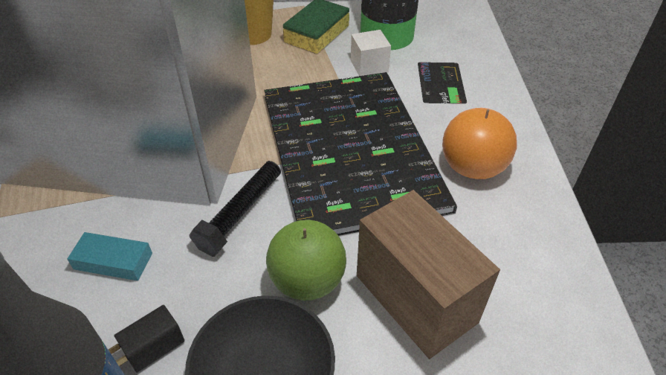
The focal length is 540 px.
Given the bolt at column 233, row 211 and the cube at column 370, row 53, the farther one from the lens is the cube.
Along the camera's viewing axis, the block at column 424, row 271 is 0.40 m out.
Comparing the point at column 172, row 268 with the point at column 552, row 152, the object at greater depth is the point at column 552, row 152.
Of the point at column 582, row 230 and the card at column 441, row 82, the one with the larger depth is the card at column 441, row 82.
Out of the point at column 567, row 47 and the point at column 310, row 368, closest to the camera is the point at column 310, row 368.
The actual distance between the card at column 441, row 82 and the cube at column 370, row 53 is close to 0.10 m.
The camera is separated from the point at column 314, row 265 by 0.44 m.
